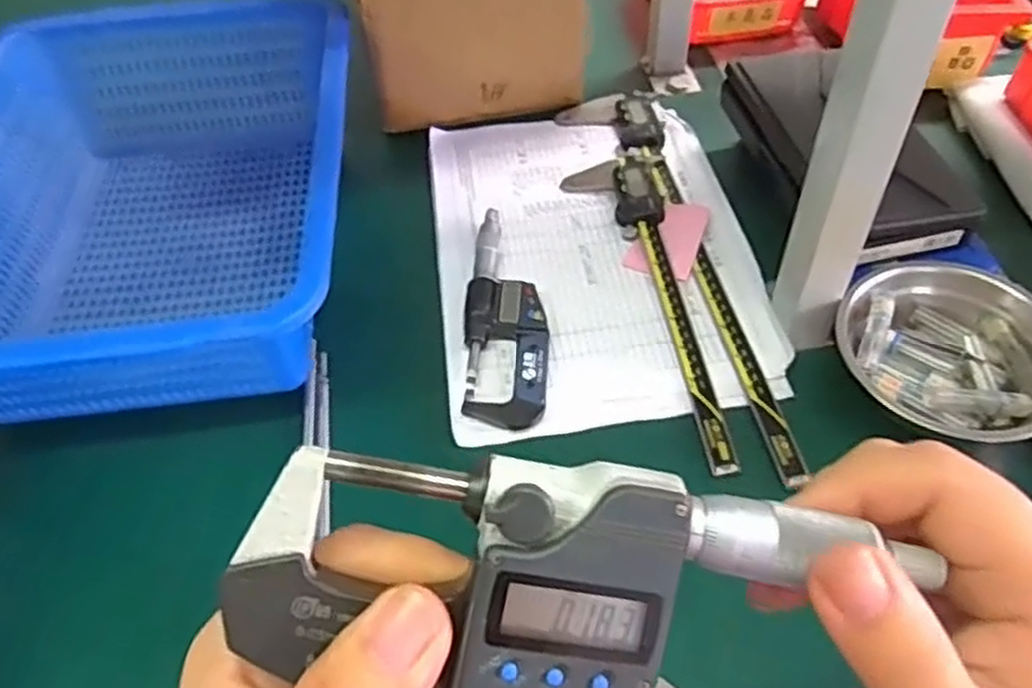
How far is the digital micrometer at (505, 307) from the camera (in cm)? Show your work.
Edges: (495, 210), (488, 426)
Physical span: about 14.5 cm
Apparent span = sqrt((495 - 488)^2 + (426 - 210)^2) = 216 px
Focal length: about 800 px
Distance = focal length * physical span / apparent span = 800 * 14.5 / 216 = 53.7 cm
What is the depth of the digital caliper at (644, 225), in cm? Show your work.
Edges: (583, 169), (739, 469)
Physical span: about 23.4 cm
Apparent span = sqrt((739 - 583)^2 + (469 - 169)^2) = 338 px
Distance = focal length * physical span / apparent span = 800 * 23.4 / 338 = 55.4 cm
